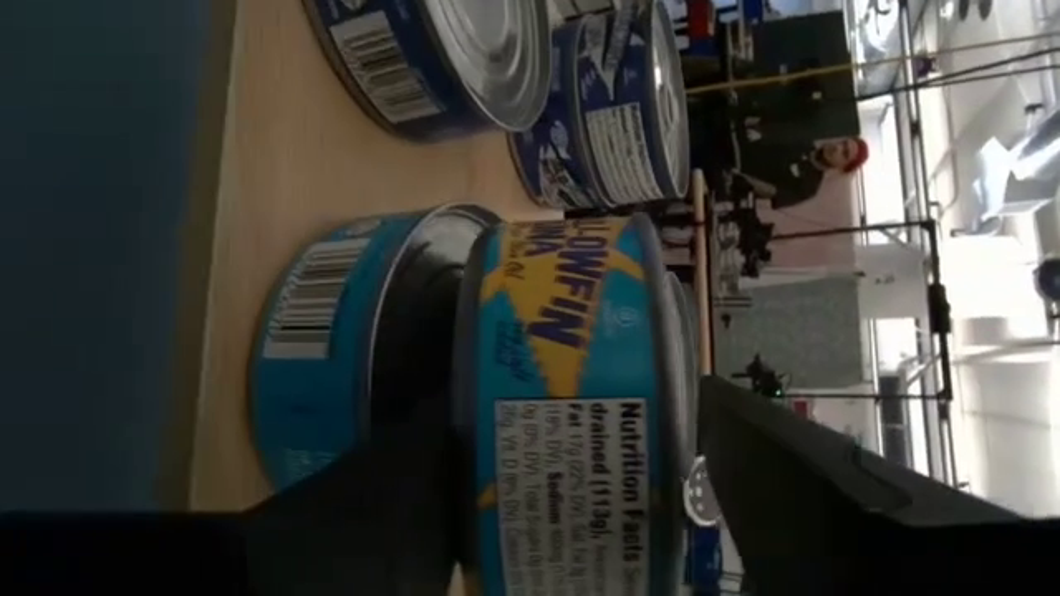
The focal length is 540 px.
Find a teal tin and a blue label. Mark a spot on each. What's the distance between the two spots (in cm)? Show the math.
Teal tin: at (572, 421), depth ≈ 8.4 cm
Blue label: at (376, 30), depth ≈ 12.8 cm
Offset in the image plane ≈ 9.4 cm
Depth offset = 12.8 - 8.4 = 4.4 cm
Distance = √(offset in the image plane² + depth offset²) = √(9.4² + 4.4²) = 10.4 cm
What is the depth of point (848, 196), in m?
3.087
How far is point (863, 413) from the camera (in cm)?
346.7
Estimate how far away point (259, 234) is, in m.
0.117
